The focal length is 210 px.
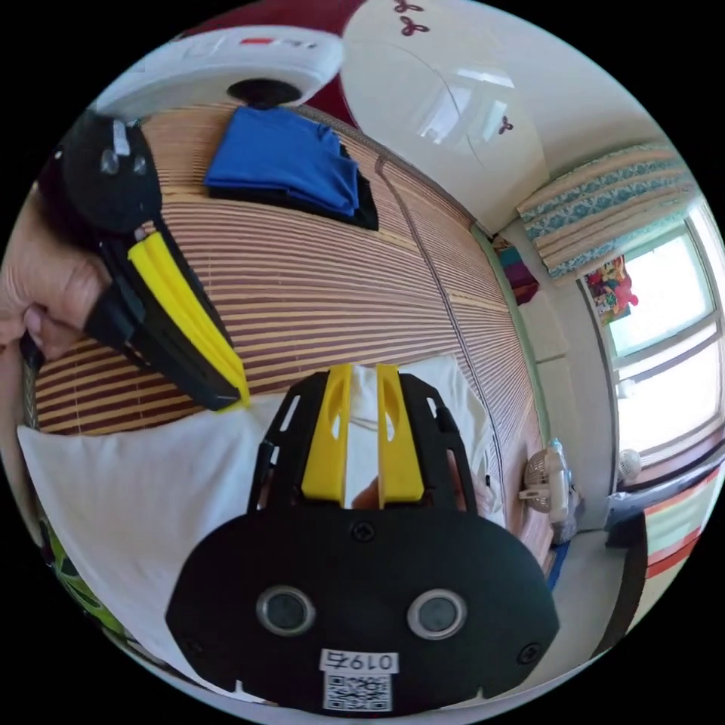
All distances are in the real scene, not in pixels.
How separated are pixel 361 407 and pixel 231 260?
11.86 inches

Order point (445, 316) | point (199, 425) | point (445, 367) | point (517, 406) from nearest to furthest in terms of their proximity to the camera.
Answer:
1. point (199, 425)
2. point (445, 367)
3. point (445, 316)
4. point (517, 406)

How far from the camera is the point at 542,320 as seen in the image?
151.8cm

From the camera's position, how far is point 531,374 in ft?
4.358

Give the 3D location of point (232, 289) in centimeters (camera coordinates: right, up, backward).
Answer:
(-18.8, 10.9, -25.7)

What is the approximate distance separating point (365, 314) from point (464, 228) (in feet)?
4.621

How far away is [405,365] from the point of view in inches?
15.62

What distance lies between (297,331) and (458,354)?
19.03 inches

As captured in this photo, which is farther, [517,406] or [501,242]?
[501,242]

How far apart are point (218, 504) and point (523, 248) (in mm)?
2502

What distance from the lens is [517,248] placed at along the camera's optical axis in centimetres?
153.6

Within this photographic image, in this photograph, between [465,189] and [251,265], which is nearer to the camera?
[251,265]

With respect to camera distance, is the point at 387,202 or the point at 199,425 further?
the point at 387,202

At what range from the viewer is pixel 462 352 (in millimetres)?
627

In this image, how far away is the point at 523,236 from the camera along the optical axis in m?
1.455

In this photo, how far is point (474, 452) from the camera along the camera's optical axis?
47.6 cm

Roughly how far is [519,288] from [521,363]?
0.940 meters

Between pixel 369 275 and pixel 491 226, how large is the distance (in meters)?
1.918

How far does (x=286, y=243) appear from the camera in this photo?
0.333 m

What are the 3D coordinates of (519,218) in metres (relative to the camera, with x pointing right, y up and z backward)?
(1.514, 1.435, -1.424)

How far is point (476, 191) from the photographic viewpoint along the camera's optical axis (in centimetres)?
106.6

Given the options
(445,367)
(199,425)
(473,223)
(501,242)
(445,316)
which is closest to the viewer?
(199,425)

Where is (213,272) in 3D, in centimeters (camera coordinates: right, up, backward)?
(-21.8, 13.6, -24.3)
